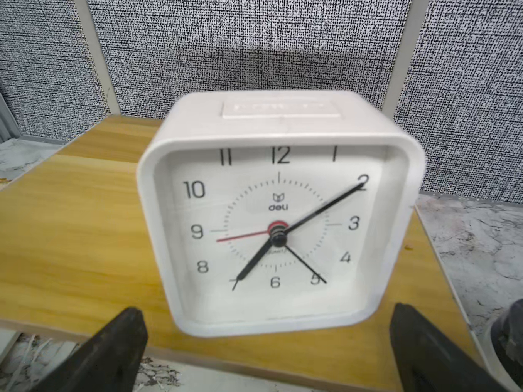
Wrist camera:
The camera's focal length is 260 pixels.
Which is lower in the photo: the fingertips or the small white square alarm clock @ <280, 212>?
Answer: The fingertips
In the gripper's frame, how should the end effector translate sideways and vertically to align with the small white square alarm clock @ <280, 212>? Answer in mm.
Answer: Right 4 mm, then up 32 mm
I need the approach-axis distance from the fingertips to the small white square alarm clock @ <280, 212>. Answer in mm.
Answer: 19 mm
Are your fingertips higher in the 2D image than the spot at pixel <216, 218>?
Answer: No
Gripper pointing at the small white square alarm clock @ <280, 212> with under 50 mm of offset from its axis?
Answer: Yes
